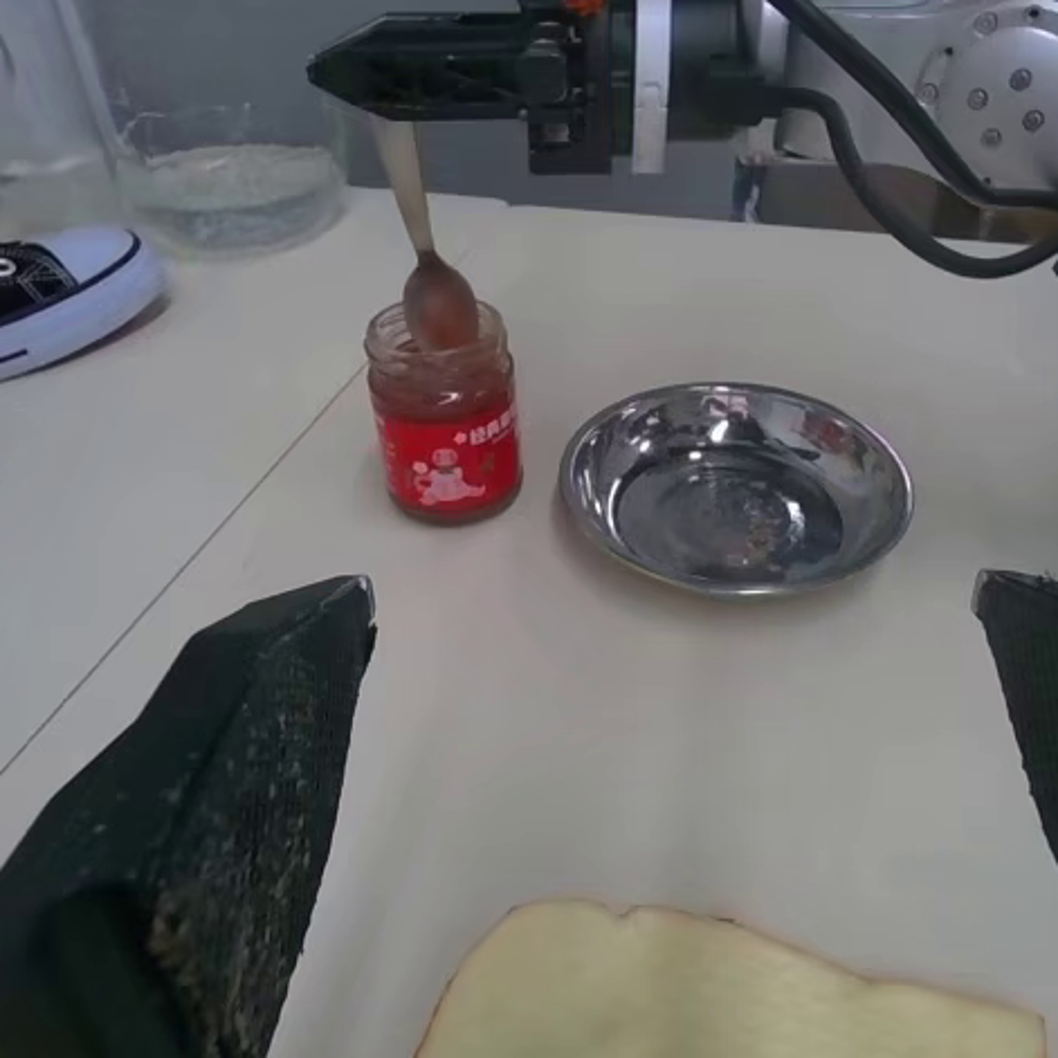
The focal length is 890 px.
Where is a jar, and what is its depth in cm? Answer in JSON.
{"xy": [445, 405], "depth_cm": 32.9}
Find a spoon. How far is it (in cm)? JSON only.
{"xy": [439, 304], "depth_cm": 32.2}
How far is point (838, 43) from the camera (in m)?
0.24
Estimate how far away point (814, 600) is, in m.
0.33
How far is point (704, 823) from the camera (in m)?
0.26
